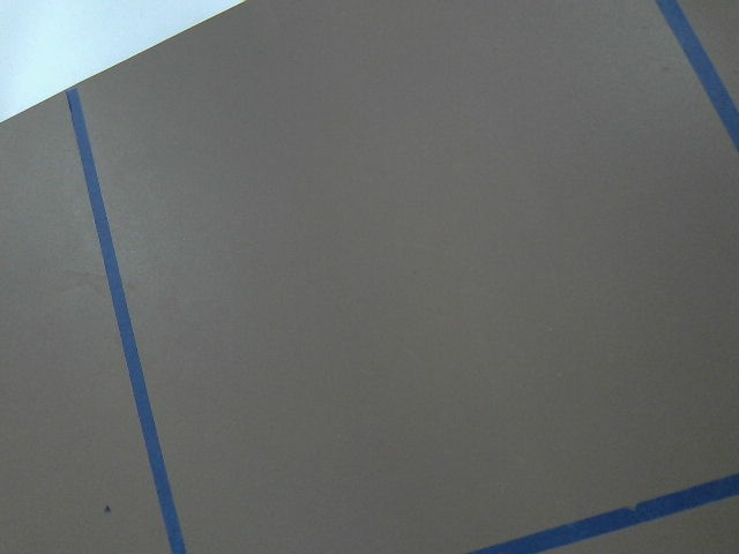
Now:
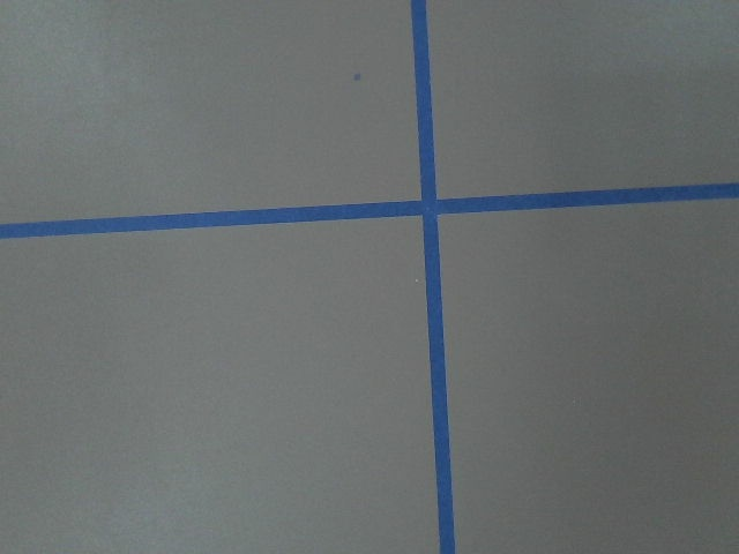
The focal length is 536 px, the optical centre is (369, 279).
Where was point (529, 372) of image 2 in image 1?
out of view
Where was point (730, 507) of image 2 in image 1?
out of view
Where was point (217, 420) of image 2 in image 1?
out of view
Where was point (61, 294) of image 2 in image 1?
out of view
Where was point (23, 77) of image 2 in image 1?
out of view
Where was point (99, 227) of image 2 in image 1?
out of view
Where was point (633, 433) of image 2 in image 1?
out of view
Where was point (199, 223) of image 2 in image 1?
out of view
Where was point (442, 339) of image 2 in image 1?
out of view
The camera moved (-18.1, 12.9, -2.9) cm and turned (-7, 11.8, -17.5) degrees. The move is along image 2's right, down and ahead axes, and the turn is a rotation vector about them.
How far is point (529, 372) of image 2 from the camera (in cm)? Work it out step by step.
In image 1: out of view, so can't triangulate
Depth by eye ≈ 36.1 cm
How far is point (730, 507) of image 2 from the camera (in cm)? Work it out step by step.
In image 1: out of view, so can't triangulate
Depth by eye ≈ 35.7 cm
